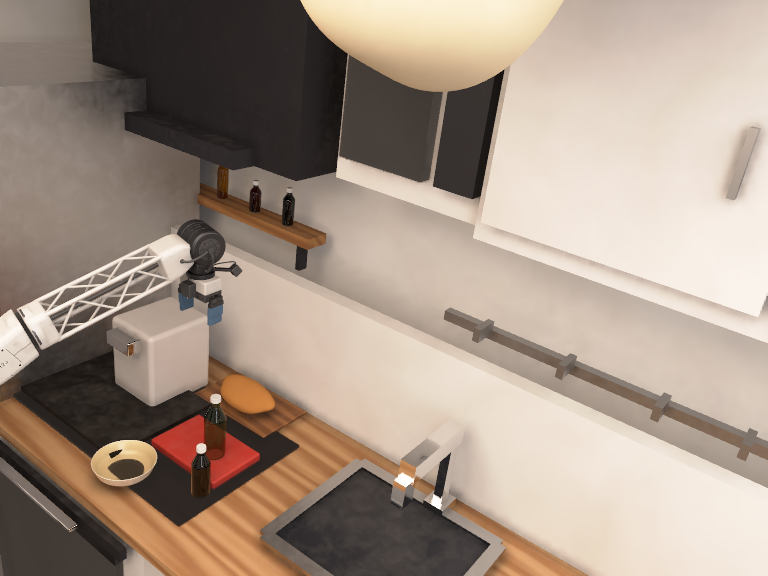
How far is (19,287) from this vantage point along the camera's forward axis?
7.572ft

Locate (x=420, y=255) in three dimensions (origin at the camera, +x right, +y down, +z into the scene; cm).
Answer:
(12.5, -11.1, 240.5)

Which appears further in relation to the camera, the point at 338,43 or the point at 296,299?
the point at 296,299

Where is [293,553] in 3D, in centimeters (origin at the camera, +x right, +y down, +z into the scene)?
(-24.8, 72.8, 192.5)

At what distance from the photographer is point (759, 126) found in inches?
52.30

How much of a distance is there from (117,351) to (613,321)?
1.66 meters

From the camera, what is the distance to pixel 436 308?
242.8 centimetres

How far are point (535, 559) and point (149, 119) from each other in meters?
1.85

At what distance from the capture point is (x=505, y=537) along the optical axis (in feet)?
6.93

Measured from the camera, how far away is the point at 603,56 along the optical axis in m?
1.46

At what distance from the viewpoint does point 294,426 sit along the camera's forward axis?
2475 mm

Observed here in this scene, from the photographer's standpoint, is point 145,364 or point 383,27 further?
point 145,364

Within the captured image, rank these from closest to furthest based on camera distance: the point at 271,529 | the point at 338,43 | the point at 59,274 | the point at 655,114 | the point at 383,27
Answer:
the point at 383,27 < the point at 338,43 < the point at 655,114 < the point at 271,529 < the point at 59,274

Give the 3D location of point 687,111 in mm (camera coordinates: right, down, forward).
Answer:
(603, -351, 1396)

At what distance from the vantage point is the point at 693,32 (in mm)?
1350

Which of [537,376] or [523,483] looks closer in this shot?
[523,483]

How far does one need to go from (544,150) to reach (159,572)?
1519mm

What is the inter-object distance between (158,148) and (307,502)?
137.3 centimetres

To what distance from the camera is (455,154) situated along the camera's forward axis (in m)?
1.77

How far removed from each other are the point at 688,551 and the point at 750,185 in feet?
3.24

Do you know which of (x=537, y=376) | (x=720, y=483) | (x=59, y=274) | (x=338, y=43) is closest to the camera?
(x=338, y=43)

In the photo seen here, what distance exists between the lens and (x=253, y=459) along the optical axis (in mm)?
2249

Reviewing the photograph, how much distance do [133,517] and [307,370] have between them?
75.3cm
